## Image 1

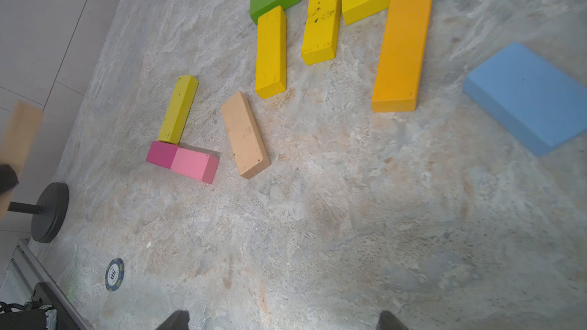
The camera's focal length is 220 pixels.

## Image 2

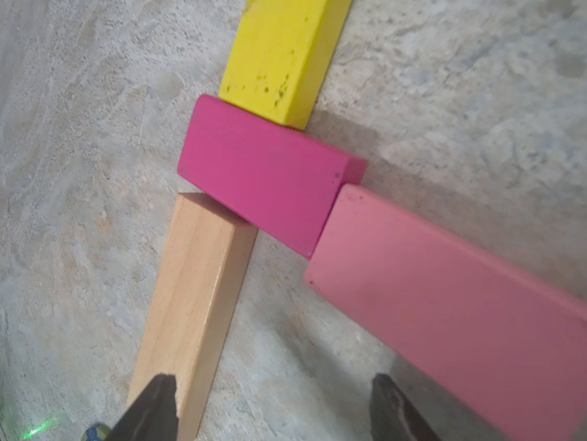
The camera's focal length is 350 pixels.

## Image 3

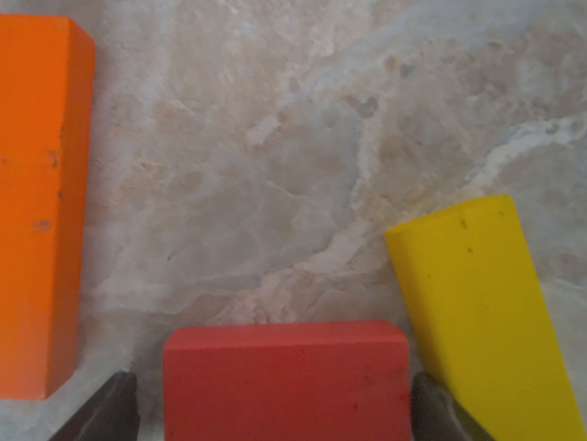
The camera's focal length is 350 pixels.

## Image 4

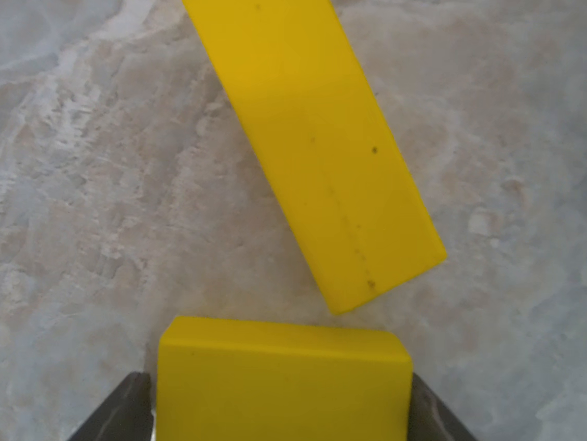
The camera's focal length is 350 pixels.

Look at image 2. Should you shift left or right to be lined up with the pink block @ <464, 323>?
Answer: Right
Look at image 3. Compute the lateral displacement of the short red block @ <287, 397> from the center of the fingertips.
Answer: 0.4 cm right
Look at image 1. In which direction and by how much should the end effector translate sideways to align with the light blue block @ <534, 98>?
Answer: 14.0 cm right
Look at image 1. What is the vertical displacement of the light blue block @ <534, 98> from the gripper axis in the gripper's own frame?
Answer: 7.6 cm up
